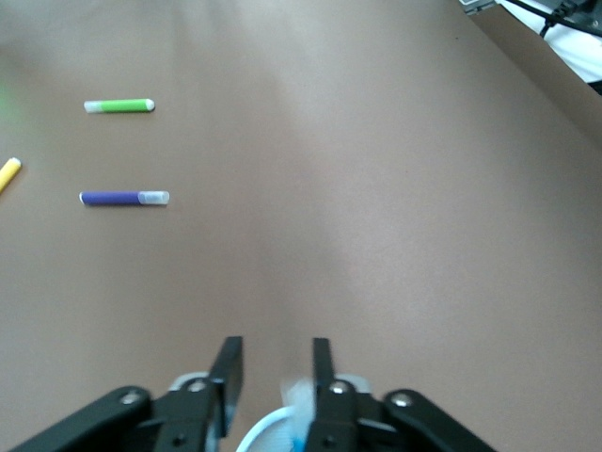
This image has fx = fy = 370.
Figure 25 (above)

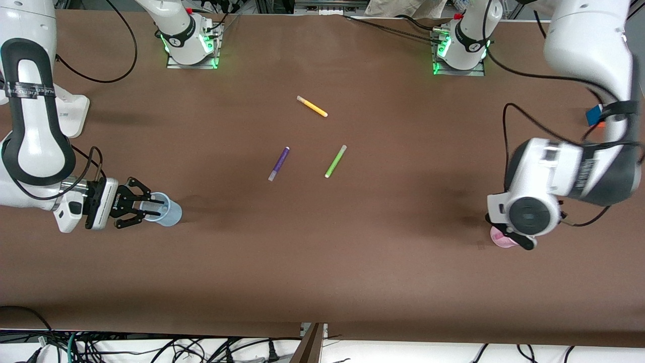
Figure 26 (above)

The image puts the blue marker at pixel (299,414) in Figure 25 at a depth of 19.7 cm.
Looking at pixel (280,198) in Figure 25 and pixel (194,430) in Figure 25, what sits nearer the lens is pixel (194,430) in Figure 25.
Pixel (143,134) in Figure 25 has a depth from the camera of 51.7 cm.
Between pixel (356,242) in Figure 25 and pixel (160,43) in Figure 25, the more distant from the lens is pixel (160,43) in Figure 25.
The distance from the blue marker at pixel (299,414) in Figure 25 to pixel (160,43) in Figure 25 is 65.4 cm.
